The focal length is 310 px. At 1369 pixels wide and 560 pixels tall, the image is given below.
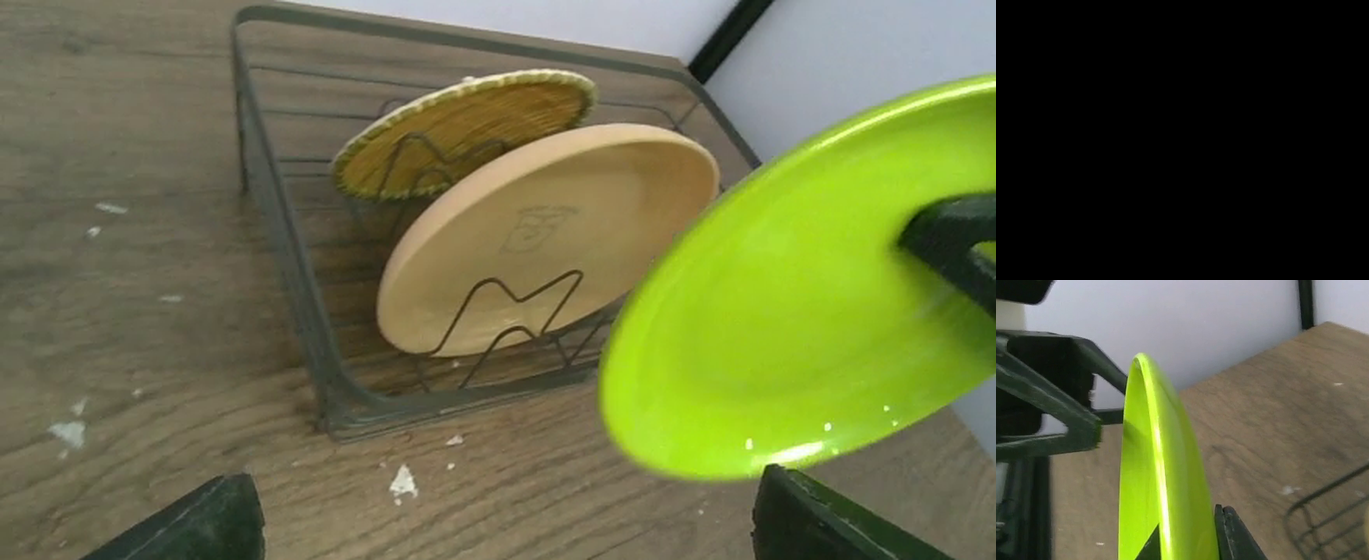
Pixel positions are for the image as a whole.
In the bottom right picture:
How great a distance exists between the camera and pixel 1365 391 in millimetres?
497

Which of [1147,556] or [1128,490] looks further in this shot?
[1128,490]

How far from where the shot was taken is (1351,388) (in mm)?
513

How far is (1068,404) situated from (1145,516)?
0.226 feet

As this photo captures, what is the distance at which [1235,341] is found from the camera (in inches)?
29.27

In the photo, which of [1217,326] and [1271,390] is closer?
[1271,390]

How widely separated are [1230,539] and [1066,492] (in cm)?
52.2

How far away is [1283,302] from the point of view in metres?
0.737

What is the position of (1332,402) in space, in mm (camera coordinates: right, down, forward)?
(252, -28, 502)

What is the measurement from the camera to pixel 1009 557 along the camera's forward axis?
445mm

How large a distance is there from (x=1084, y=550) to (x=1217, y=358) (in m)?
0.510

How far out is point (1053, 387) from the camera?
15.1 cm

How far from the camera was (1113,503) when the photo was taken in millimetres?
485

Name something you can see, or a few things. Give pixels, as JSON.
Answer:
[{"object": "plate", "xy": [1160, 485]}]

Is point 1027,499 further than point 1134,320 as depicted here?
No

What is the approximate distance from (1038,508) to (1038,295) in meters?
0.440

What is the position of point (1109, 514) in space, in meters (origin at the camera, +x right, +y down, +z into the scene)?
(-0.110, 0.143, 0.470)

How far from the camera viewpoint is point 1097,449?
0.603 m
